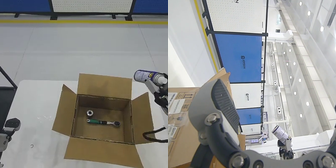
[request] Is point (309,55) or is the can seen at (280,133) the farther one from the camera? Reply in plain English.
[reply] Of point (309,55) and the can seen at (280,133), the camera is farther from point (309,55).
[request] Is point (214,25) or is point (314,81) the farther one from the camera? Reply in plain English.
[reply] Of point (214,25) and point (314,81), the camera is farther from point (314,81).
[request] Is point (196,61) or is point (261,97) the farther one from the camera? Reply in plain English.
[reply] Of point (196,61) and point (261,97), the camera is farther from point (261,97).
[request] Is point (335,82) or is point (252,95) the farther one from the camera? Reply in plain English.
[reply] Of point (335,82) and point (252,95), the camera is farther from point (335,82).
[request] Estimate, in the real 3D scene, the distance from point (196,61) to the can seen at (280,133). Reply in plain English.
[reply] Measured point to point, point (196,61) and the can seen at (280,133) are 1.97 m apart.
